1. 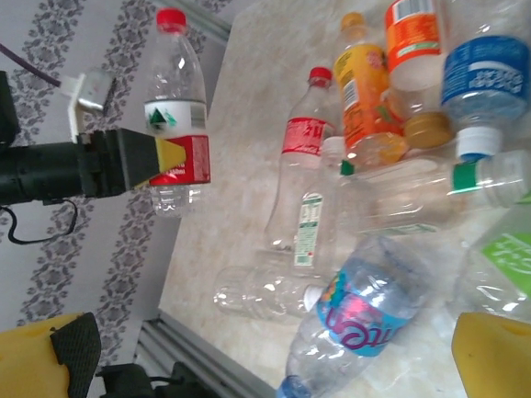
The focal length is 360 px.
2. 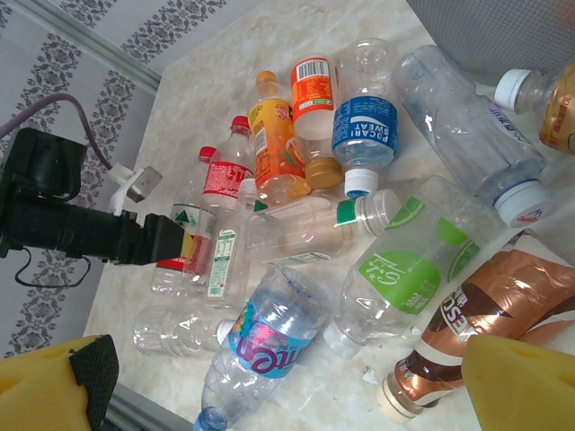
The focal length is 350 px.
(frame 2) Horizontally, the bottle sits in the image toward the right.
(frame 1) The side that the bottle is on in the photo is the right.
